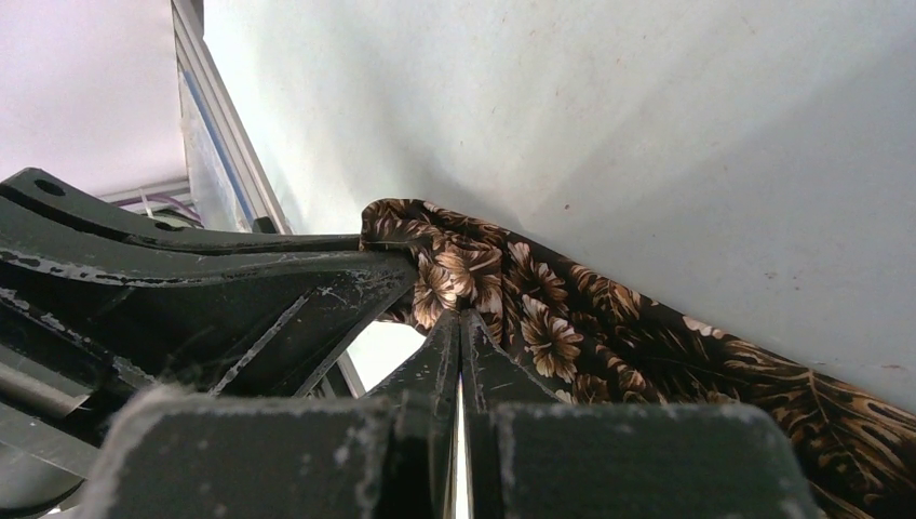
- To center the gripper on the fabric near (608, 346), go left or right?
- It's right for the fabric near (608, 346).
